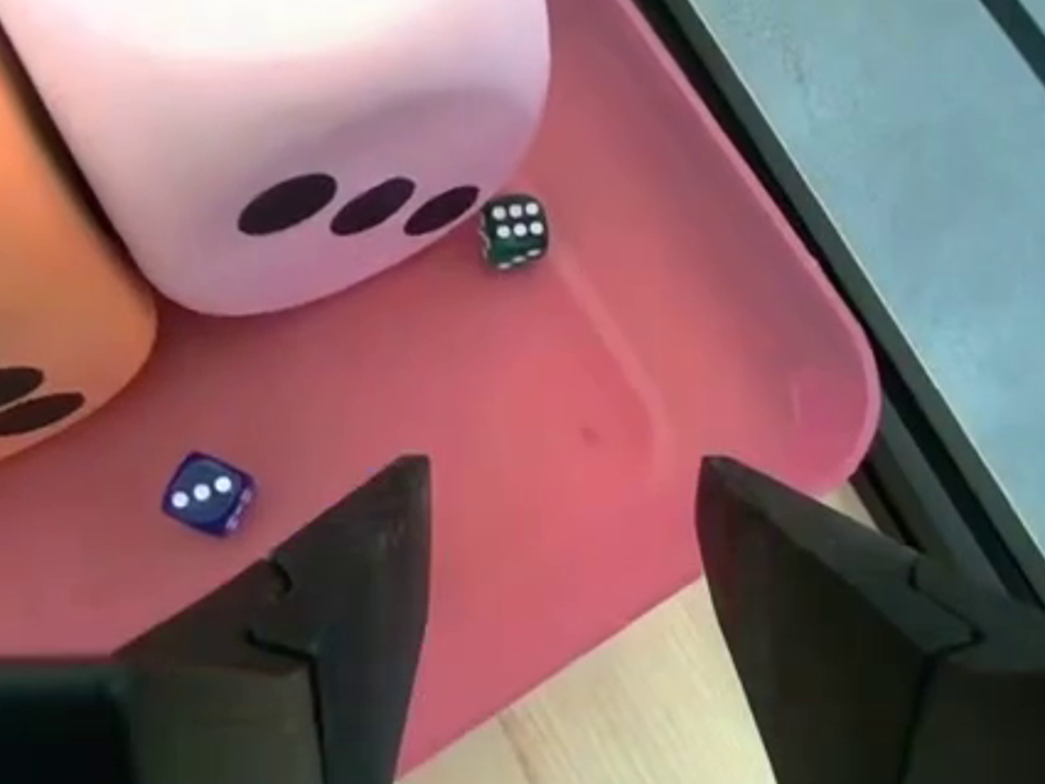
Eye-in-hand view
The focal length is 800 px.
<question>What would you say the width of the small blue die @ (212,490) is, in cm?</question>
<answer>The span of the small blue die @ (212,490) from edge to edge is 1.6 centimeters.</answer>
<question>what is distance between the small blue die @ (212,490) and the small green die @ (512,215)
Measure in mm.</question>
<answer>The actual distance between the small blue die @ (212,490) and the small green die @ (512,215) is close to 91 millimeters.</answer>
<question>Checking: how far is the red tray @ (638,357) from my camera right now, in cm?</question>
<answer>The distance from the camera to the red tray @ (638,357) is 19.3 centimeters.</answer>
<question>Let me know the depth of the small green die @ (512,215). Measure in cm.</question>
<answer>The range from the camera to the small green die @ (512,215) is 19.0 centimeters.</answer>
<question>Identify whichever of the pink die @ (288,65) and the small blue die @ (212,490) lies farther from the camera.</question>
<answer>Of the pink die @ (288,65) and the small blue die @ (212,490), the camera is farther from the small blue die.</answer>
